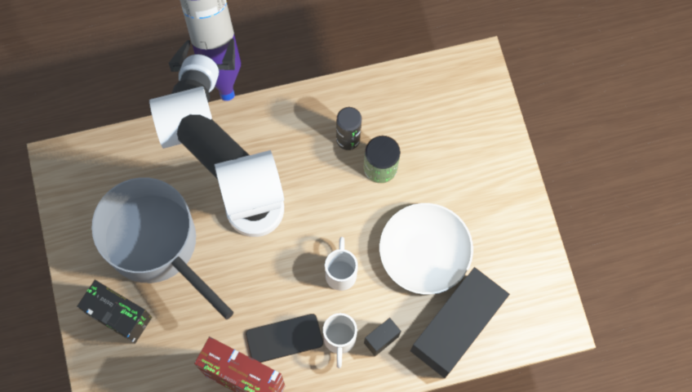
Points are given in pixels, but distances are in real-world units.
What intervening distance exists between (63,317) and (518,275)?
95.8 cm

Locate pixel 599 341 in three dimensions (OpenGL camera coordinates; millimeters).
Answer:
(670, -385, -2877)

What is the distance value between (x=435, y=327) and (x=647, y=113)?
121.5 centimetres

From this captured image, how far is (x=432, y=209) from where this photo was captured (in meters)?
2.305

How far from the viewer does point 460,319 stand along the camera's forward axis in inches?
85.80

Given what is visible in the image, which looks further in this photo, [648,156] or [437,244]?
[648,156]

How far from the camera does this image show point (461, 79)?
2.425m

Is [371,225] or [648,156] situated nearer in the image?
[371,225]

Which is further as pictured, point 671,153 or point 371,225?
point 671,153

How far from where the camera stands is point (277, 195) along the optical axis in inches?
74.76

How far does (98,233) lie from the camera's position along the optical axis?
7.352ft

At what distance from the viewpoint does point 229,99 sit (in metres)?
2.310

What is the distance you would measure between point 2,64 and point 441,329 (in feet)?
5.257

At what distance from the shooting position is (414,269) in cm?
229.8

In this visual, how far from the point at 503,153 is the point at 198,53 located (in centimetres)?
69.3

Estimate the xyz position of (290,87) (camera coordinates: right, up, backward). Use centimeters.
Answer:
(-12.4, 24.0, -241.4)

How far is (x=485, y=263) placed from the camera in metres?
2.308

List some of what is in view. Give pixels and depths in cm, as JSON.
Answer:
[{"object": "bottle", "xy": [212, 37], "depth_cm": 216.8}]
